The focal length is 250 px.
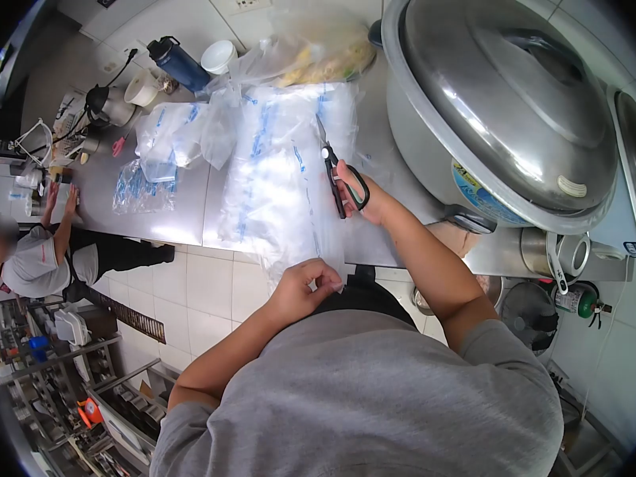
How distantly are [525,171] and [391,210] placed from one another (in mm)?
227

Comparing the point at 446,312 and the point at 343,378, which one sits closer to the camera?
the point at 343,378

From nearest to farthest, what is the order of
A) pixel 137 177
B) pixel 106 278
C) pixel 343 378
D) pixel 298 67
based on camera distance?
pixel 343 378, pixel 298 67, pixel 137 177, pixel 106 278

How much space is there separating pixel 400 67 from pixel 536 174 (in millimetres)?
196

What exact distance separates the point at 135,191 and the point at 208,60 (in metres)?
0.463

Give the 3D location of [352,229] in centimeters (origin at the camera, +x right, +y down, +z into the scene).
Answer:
(7.0, -1.8, 49.1)

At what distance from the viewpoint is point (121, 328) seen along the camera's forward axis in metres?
1.744

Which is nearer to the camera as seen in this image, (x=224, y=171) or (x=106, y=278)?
(x=224, y=171)

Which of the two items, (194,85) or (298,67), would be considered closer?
(298,67)

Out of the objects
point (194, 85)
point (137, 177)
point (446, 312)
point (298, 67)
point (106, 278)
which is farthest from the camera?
point (106, 278)

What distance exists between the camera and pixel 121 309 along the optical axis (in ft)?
5.720

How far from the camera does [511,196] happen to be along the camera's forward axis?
0.203 m

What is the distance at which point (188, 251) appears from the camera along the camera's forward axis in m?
1.558

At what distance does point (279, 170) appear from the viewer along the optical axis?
49.9 centimetres

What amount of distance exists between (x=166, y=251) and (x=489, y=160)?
6.006ft

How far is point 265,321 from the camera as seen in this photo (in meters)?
0.335

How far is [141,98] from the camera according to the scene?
57.2 centimetres

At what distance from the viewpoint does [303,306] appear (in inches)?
13.34

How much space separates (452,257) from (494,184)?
160 mm

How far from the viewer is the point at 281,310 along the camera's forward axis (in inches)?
13.24

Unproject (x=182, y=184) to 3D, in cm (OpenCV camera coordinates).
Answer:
(-37.4, -15.2, 58.6)

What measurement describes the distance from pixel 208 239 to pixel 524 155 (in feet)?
2.103

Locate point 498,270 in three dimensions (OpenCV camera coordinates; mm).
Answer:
(407, 69, 436)
